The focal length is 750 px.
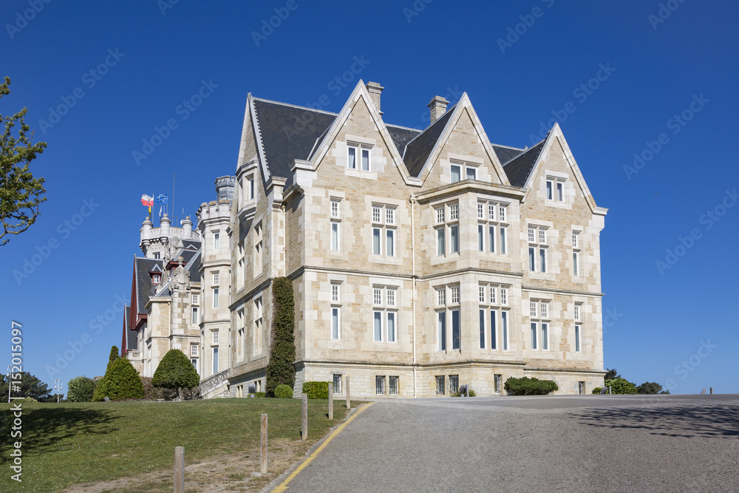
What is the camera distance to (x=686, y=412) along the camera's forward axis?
17891 mm

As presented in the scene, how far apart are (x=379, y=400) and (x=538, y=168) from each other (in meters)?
19.4

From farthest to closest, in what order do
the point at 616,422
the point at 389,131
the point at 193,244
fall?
the point at 193,244 → the point at 389,131 → the point at 616,422

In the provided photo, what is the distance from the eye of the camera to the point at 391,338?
36000mm

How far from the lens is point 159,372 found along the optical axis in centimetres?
4700

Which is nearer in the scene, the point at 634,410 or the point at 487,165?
the point at 634,410

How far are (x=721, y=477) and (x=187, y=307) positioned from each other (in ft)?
181

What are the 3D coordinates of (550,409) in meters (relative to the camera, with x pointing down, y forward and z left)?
(4.41, 20.41, -4.93)

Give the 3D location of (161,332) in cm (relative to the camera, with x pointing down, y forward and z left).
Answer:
(757, 6581, 1821)

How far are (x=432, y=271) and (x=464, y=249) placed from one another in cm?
209

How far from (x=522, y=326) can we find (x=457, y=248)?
636 centimetres

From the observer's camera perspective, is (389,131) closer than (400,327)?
No

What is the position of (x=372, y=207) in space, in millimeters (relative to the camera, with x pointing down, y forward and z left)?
(-1908, 36625, -126)

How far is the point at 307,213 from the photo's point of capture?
115 feet

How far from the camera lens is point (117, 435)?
59.0 feet

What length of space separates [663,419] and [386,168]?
22.6 m

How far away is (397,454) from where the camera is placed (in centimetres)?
1473

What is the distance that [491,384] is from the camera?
112 ft

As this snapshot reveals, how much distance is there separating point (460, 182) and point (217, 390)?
845 inches

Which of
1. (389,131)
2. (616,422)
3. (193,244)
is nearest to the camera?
(616,422)

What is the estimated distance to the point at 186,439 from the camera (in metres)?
17.4

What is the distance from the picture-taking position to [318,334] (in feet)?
112

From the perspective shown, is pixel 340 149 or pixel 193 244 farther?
pixel 193 244
